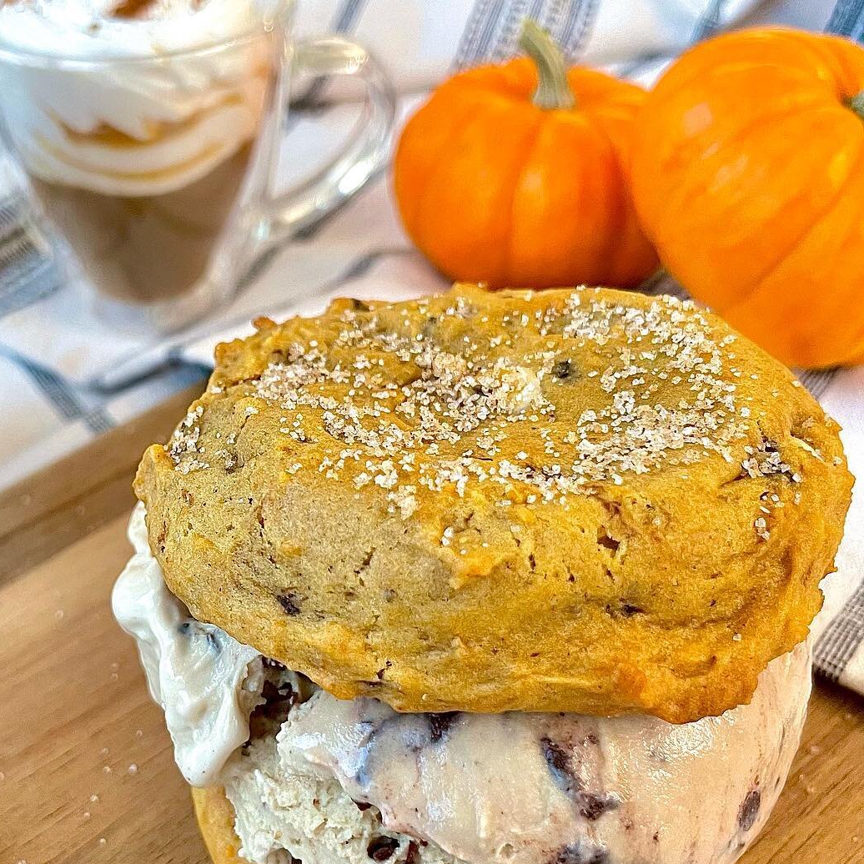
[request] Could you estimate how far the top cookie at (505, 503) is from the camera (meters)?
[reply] 0.208 m
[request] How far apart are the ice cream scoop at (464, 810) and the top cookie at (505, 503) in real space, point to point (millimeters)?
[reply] 38 mm
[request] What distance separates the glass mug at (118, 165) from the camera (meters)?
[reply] 0.352 m
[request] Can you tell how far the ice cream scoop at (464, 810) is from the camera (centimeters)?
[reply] 21.4 cm
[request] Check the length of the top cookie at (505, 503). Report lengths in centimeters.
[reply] 8.7 cm
